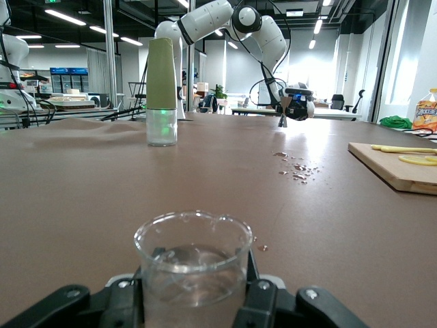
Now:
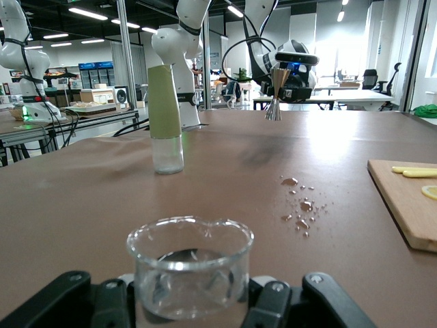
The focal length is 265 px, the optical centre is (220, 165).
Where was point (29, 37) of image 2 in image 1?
[8, 23]
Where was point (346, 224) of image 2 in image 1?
[338, 177]
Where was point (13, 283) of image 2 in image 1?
[21, 202]
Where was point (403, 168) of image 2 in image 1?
[380, 146]
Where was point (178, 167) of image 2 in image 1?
[171, 141]
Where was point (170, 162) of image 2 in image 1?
[164, 135]
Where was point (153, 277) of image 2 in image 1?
moved
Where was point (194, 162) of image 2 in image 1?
[186, 140]
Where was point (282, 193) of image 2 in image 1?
[275, 160]
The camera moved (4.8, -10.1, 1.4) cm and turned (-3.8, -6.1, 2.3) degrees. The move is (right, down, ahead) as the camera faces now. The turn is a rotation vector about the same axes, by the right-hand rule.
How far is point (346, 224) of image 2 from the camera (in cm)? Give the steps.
Same point in image 1: (338, 177)
Lens distortion: small
Without the rotation = (338, 177) rotated by (3.8, 6.1, -2.3) degrees = (374, 154)
Shift in y = 154 - 224 = -70 px
Pixels from centre = 154 - 165 = -11 px
Depth = (focal length * move down - pixels from centre * move ahead) / shift = (265 * (-10.1) - (-11) * 1.4) / (-70) = (-2676.5 - (-15.4)) / (-70) = -2661.1 / (-70) = 38.0 cm
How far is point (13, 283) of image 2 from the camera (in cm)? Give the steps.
Same point in image 1: (21, 202)
Lens distortion: small
Without the rotation = (21, 202) rotated by (3.8, 6.1, -2.3) degrees = (64, 189)
Shift in y = 189 - 283 = -94 px
Pixels from centre = 189 - 165 = 24 px
Depth = (focal length * move down - pixels from centre * move ahead) / shift = (265 * (-10.1) - 24 * 1.4) / (-94) = (-2676.5 - 33.6) / (-94) = -2710.1 / (-94) = 28.8 cm
